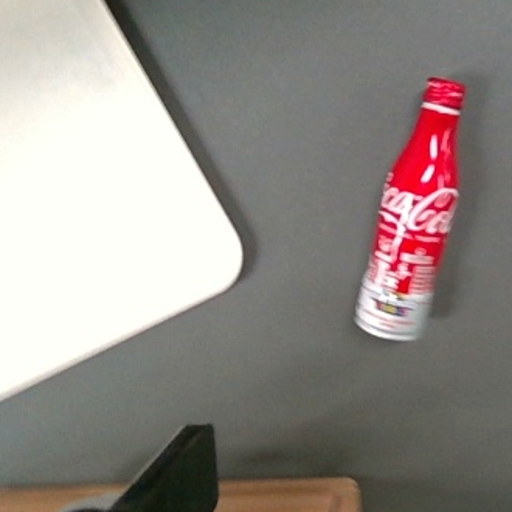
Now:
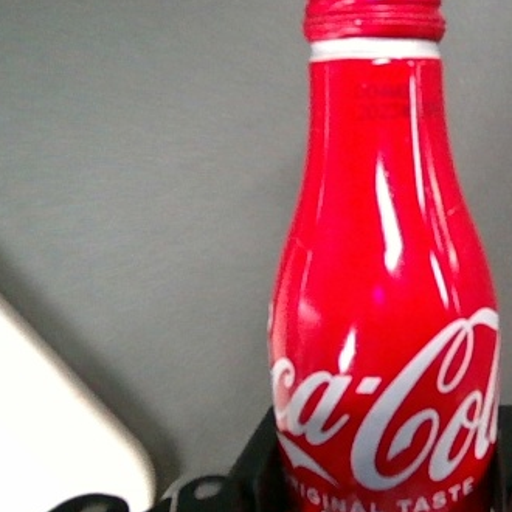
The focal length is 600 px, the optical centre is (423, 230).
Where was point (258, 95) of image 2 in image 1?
[337, 60]
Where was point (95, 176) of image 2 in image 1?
[247, 88]
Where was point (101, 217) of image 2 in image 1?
[245, 110]
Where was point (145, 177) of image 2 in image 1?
[271, 93]
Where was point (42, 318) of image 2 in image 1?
[205, 158]
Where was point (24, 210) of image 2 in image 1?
[208, 99]
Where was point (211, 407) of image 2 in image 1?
[282, 223]
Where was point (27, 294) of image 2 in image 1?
[200, 143]
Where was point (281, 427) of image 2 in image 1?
on the gripper
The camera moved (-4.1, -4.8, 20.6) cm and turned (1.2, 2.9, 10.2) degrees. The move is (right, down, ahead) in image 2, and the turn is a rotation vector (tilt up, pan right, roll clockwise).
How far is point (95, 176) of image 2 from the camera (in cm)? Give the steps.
Match in image 1: (247, 88)
Lens distortion: small
Without the rotation = (247, 88) rotated by (-1.2, -2.9, -10.2) degrees = (193, 135)
Parallax in x = 193 - 95 = 98 px
Pixels from centre = 193 - 423 = -230 px
Depth = (focal length * move right - pixels from centre * move ahead) / parallax = (600 * (-4.1) - (-230) * 20.6) / 98 = (-2460 - (-4738)) / 98 = 2278 / 98 = 23.2 cm
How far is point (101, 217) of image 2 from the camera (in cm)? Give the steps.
Match in image 1: (245, 110)
Lens distortion: small
Without the rotation = (245, 110) rotated by (-1.2, -2.9, -10.2) degrees = (195, 158)
Parallax in x = 195 - 101 = 94 px
Pixels from centre = 195 - 423 = -228 px
Depth = (focal length * move right - pixels from centre * move ahead) / parallax = (600 * (-4.1) - (-228) * 20.6) / 94 = (-2460 - (-4696.8)) / 94 = 2236.8 / 94 = 23.8 cm
